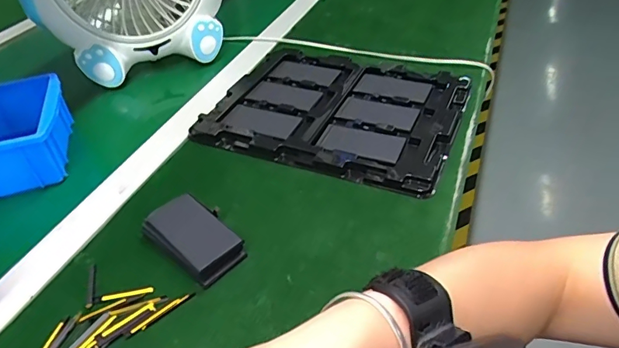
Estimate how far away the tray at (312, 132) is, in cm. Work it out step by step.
Opposite edges: (202, 114), (440, 173)
Real span ≈ 29.5 cm
Apparent span = sqrt((440 - 202)^2 + (173 - 114)^2) = 245 px
Focal length ≈ 450 px
Depth = focal length * real span / apparent span = 450 * 29.5 / 245 = 54.2 cm
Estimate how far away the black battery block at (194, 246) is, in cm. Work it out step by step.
Opposite edges: (159, 206), (229, 270)
Real span ≈ 8.0 cm
Apparent span = sqrt((229 - 159)^2 + (270 - 206)^2) = 95 px
Depth = focal length * real span / apparent span = 450 * 8.0 / 95 = 37.9 cm
